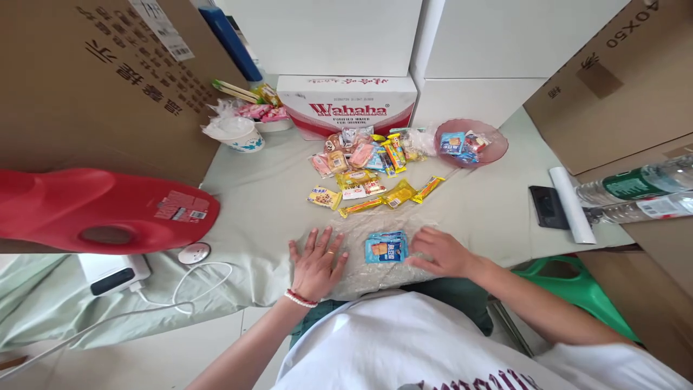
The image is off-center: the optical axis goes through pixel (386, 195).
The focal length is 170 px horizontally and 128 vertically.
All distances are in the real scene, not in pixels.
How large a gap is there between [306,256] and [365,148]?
14.64 inches

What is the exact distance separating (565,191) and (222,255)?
920 mm

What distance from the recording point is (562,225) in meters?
0.488

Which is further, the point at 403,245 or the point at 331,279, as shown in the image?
the point at 403,245

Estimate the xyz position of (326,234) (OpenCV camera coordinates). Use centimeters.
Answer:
(-13.0, 11.2, 36.9)

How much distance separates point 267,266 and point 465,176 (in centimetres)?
59.9

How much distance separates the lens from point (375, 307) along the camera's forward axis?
1.038ft

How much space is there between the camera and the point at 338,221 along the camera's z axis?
427mm

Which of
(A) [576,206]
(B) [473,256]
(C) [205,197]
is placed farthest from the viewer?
(A) [576,206]

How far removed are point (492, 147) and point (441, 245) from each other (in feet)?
1.603

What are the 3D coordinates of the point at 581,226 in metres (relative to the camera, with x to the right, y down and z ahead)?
(0.507, 0.109, 0.445)

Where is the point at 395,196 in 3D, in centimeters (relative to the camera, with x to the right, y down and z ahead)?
(2.3, 0.2, 43.9)

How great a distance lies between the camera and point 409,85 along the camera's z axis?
0.427 m

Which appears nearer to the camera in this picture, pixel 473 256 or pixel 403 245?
pixel 473 256

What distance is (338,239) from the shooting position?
371mm

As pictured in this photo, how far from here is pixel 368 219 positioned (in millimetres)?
429

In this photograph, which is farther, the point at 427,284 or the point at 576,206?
the point at 576,206

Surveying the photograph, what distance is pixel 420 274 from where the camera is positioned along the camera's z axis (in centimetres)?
38.4

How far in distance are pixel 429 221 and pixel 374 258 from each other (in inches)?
6.87

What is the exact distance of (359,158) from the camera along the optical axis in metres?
0.474

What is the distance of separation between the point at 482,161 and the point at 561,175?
238 mm

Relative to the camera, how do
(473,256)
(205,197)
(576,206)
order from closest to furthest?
(473,256) → (205,197) → (576,206)

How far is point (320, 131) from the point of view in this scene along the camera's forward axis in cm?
51.2
